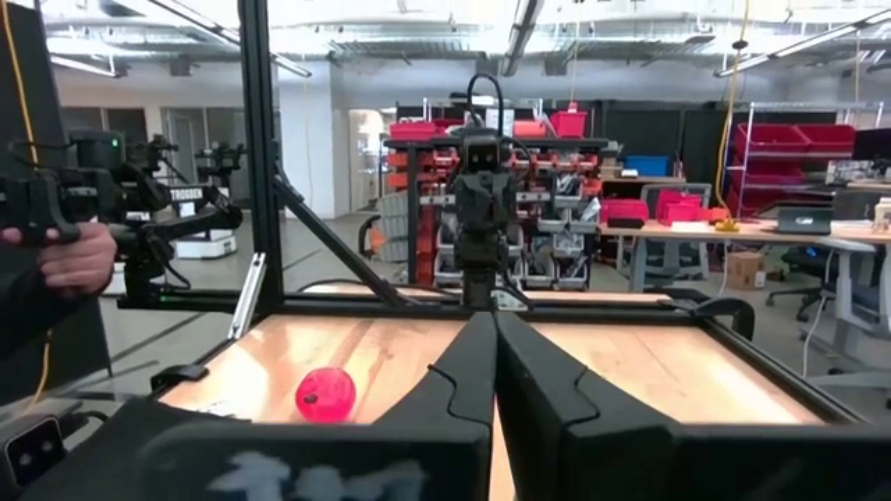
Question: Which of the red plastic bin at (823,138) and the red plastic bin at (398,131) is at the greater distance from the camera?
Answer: the red plastic bin at (823,138)

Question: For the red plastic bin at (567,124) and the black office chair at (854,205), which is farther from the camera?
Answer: the black office chair

